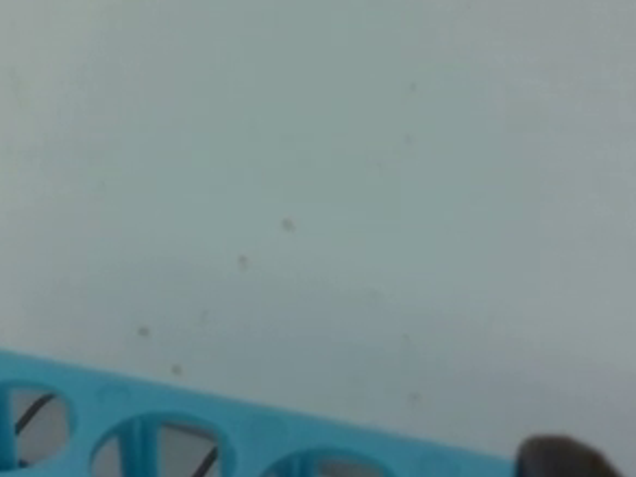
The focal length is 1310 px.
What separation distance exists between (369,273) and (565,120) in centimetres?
6.3

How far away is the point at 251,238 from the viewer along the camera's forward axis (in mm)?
316

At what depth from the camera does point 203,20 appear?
287 millimetres

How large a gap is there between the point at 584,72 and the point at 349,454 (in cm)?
8.9

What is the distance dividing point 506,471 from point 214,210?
0.10 metres

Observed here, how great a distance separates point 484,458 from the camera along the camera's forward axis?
0.26 m

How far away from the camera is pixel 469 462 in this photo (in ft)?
0.86

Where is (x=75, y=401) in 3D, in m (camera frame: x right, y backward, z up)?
(-0.051, -0.273, -0.034)

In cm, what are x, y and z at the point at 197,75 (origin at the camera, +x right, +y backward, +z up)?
(-2.7, -29.5, 3.7)

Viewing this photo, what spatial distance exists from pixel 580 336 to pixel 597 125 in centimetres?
5.3

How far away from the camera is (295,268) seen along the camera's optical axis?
316 millimetres

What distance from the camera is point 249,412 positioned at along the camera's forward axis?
0.901 ft

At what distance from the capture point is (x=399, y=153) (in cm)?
28.8

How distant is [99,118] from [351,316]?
0.08 meters

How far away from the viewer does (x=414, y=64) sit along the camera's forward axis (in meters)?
0.28

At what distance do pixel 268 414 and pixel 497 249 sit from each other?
0.207 ft

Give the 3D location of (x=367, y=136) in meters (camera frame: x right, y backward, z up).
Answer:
(0.011, -0.289, 0.022)

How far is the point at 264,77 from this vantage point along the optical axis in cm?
29.0
